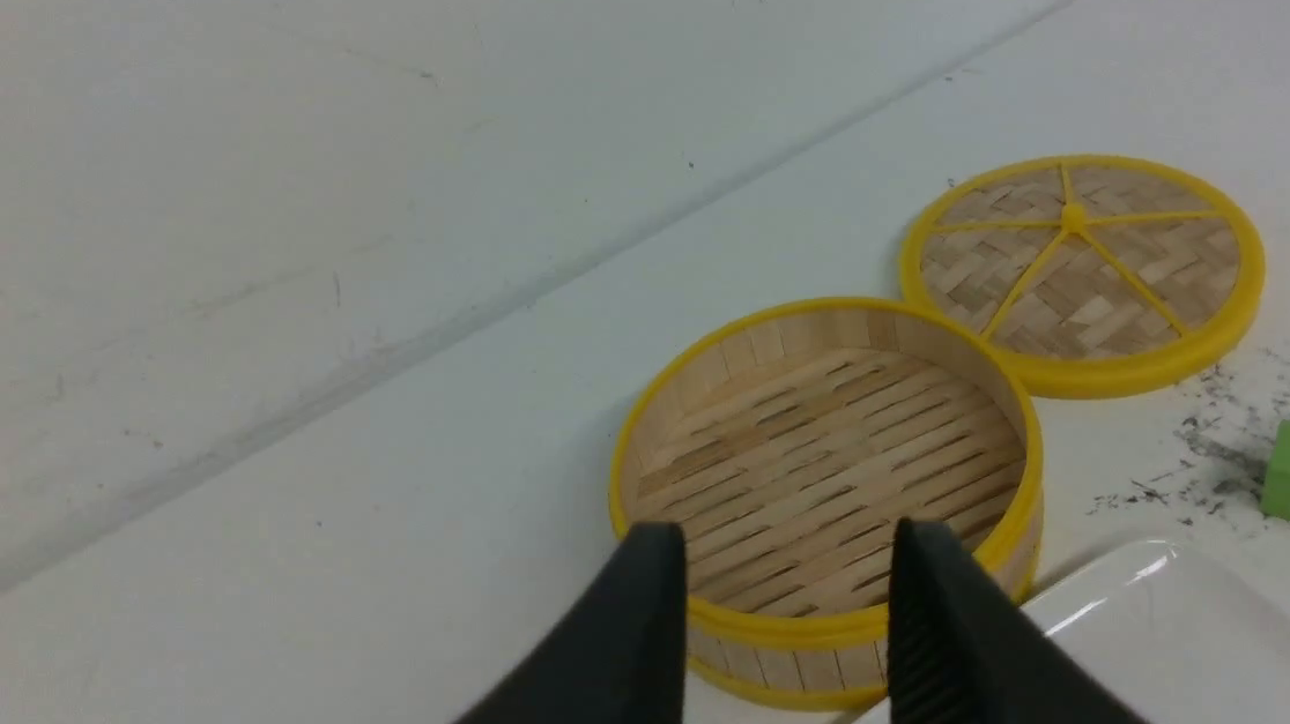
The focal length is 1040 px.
[INFO] the lid at (1087, 254) width across: 21.7 centimeters.
[INFO] range to the plate at (1163, 624): 49.5 centimeters.
[INFO] camera depth of the lid at (1087, 254): 64.9 centimeters.
[INFO] the basket at (835, 419) ↔ the lid at (1087, 254) distance: 19.4 centimeters.
